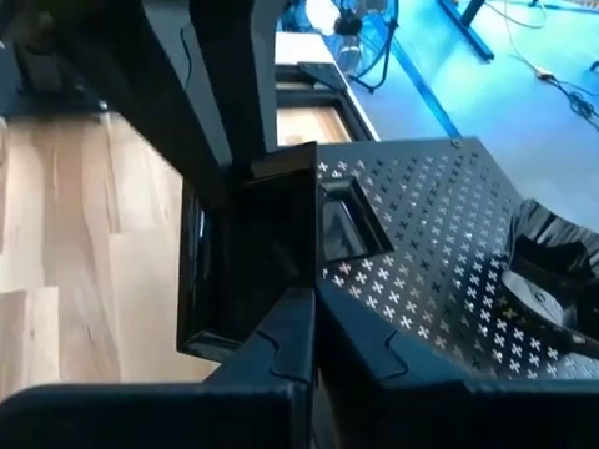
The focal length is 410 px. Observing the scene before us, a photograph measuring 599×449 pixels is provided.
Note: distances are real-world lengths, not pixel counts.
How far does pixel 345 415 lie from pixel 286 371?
23 millimetres

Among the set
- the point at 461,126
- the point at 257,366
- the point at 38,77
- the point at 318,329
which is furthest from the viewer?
the point at 461,126

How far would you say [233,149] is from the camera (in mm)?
136

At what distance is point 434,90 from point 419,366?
8.328ft

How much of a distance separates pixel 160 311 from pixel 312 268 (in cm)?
27.9

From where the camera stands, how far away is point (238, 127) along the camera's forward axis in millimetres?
135

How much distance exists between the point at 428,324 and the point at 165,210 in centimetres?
28.5

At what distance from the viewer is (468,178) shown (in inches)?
12.86

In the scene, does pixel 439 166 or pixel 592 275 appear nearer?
pixel 592 275

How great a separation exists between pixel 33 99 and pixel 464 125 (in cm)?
217.9

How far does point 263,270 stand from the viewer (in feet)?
0.416

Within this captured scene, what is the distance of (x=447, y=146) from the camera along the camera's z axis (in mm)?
343

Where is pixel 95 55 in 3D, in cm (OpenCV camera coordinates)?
(-5.7, -4.7, 10.9)

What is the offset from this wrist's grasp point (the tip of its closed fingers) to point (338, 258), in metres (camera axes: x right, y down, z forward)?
(0.018, 0.001, 0.129)

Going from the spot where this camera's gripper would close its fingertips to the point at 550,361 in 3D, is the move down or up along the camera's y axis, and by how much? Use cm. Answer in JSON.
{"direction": "down", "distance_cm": 6.3}

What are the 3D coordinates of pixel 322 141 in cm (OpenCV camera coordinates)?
(3.0, -10.9, 53.6)

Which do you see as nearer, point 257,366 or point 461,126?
point 257,366

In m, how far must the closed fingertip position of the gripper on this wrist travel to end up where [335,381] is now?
0.031

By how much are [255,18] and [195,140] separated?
0.047 meters

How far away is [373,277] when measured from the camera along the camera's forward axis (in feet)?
0.807

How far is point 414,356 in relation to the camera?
0.065 metres

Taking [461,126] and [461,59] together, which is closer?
[461,126]

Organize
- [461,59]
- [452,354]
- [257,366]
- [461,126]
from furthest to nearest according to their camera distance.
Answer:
[461,59] > [461,126] > [452,354] > [257,366]

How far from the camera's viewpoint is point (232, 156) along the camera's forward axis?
13.6cm

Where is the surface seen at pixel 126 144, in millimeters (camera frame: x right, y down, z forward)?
(-196, -91, 447)

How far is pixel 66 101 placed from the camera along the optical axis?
0.433m

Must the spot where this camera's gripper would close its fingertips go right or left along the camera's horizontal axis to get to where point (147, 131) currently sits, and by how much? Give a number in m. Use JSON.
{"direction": "left", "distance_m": 0.050}
